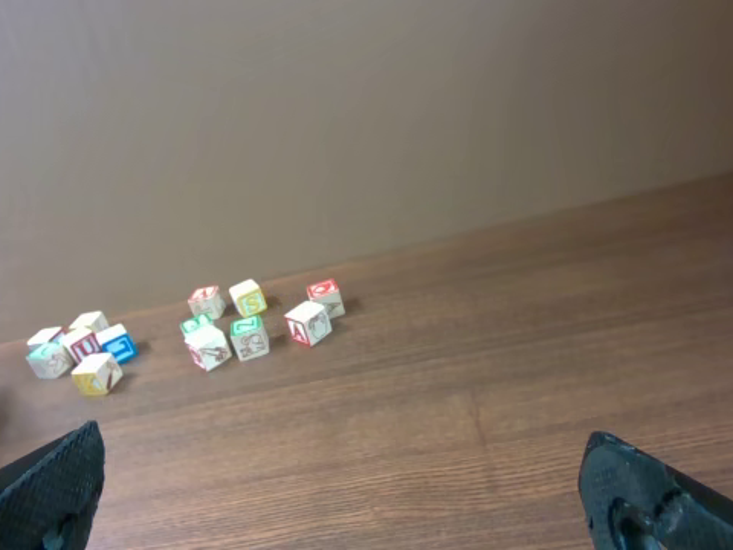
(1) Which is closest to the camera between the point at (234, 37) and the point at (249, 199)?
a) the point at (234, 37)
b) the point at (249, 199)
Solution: a)
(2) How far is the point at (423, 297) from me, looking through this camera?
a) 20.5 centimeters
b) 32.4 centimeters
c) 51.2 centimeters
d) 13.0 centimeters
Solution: c)
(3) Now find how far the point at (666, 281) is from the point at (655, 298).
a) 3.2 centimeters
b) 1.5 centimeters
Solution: a)
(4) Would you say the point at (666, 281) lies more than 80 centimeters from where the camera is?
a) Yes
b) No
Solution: b)
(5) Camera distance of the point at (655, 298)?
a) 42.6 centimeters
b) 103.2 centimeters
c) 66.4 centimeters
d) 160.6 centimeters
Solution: a)
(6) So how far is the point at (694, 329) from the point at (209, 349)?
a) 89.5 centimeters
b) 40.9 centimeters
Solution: b)
